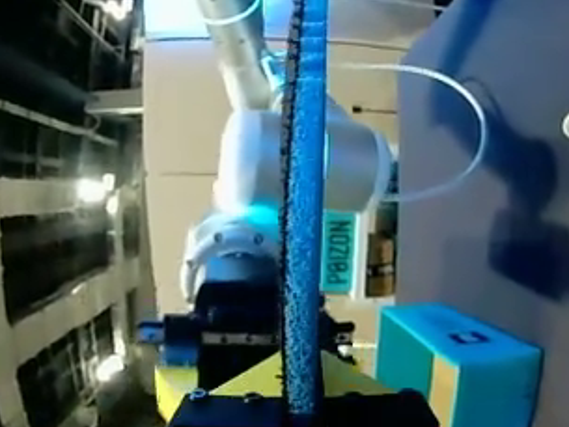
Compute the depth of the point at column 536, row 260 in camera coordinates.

The point at column 536, row 260 has a depth from the camera of 0.47 m.

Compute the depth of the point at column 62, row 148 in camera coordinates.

The point at column 62, row 148 has a depth from the camera of 5.33 m.

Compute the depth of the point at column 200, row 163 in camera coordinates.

The point at column 200, row 163 has a depth from the camera of 2.32 m.

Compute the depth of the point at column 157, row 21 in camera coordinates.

The point at column 157, row 21 has a depth from the camera of 1.96 m.

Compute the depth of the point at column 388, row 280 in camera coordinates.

The point at column 388, row 280 has a depth from the camera of 1.92 m.

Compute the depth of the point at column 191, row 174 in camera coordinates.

The point at column 191, row 174 has a depth from the camera of 2.34 m.

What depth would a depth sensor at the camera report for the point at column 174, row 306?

The depth at the point at column 174, row 306 is 2.58 m.

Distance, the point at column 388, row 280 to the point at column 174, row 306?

As the crow flies, the point at column 388, row 280 to the point at column 174, row 306 is 1.47 m.

